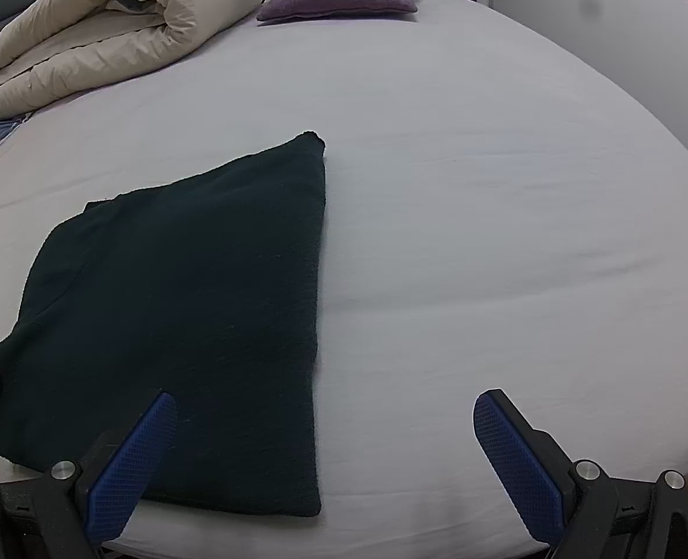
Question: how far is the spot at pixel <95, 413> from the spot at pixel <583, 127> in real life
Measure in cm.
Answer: Just about 60.3 centimetres.

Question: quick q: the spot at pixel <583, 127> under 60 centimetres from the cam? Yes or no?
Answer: yes

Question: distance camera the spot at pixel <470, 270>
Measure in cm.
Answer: Its depth is about 25.2 centimetres.

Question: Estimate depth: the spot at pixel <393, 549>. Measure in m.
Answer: It's about 0.150 metres away.

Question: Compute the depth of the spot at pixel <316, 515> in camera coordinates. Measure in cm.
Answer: 16.3 centimetres.

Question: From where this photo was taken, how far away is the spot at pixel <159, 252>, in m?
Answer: I'd estimate 0.235 metres.

